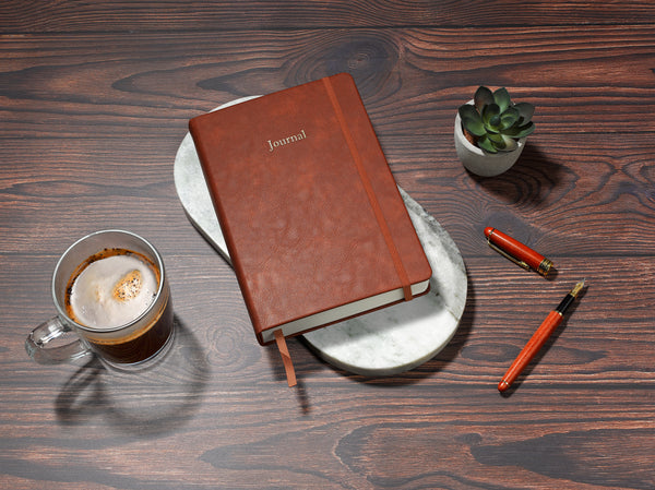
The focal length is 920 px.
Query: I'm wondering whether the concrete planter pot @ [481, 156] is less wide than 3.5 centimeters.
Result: Nope
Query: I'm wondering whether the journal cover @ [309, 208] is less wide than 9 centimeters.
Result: Nope
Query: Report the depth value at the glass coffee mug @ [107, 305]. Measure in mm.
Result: Around 751 millimeters
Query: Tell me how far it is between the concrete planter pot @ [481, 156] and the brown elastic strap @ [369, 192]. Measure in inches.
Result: Around 5 inches
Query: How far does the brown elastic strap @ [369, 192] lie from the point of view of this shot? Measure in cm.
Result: Around 77 centimeters
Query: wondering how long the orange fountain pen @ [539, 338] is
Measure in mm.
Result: Around 121 millimeters
